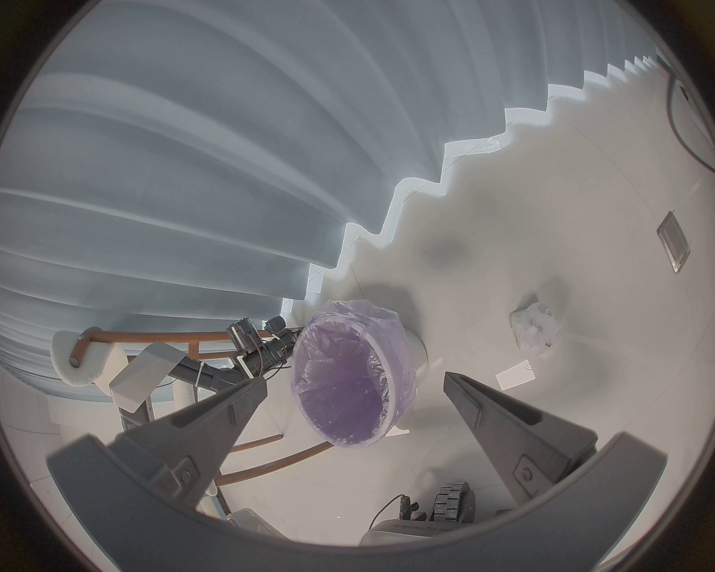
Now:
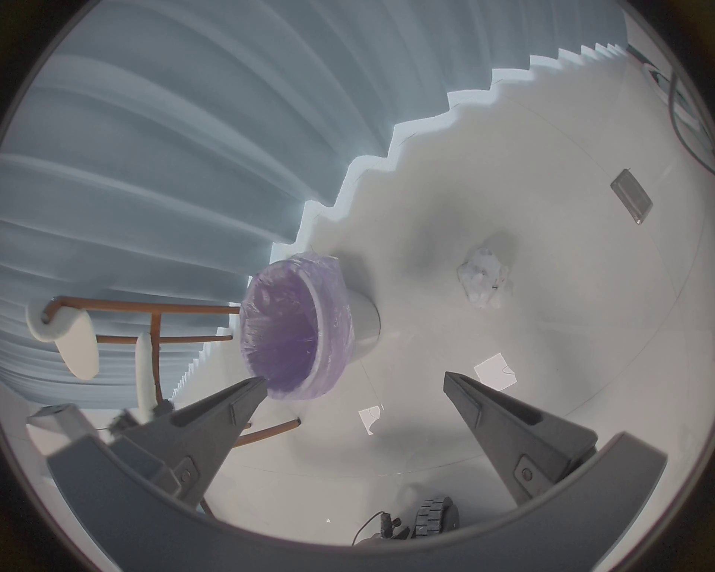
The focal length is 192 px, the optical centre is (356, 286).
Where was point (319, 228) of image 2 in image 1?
[362, 252]
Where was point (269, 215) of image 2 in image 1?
[311, 242]
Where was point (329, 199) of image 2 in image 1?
[375, 226]
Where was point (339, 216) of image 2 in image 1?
[384, 243]
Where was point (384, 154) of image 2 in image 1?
[437, 179]
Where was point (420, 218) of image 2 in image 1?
[473, 255]
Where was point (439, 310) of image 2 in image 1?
[488, 354]
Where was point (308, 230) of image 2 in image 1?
[350, 254]
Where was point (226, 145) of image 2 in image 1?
[264, 170]
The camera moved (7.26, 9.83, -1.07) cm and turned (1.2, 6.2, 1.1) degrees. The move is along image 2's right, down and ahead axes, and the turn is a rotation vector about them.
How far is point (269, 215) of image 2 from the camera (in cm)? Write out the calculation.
Same point in image 1: (311, 242)
Lens distortion: too large to triangulate
Depth by eye ≈ 51.4 cm
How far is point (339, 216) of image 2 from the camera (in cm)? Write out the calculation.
Same point in image 1: (384, 243)
Lens distortion: small
Corrected for the turn = (384, 243) rotated by (-1.2, -6.2, -1.1) degrees = (362, 247)
Shift in y = 247 - 216 = 31 px
Pixels from centre = 247 - 286 = -39 px
Depth = (focal length × move down - pixels from centre × move ahead) / shift = (192 × 9.83 - (-39) × (-1.07)) / 31 = (1887.36 - 41.73) / 31 = 1845.63 / 31 = 59.5 cm
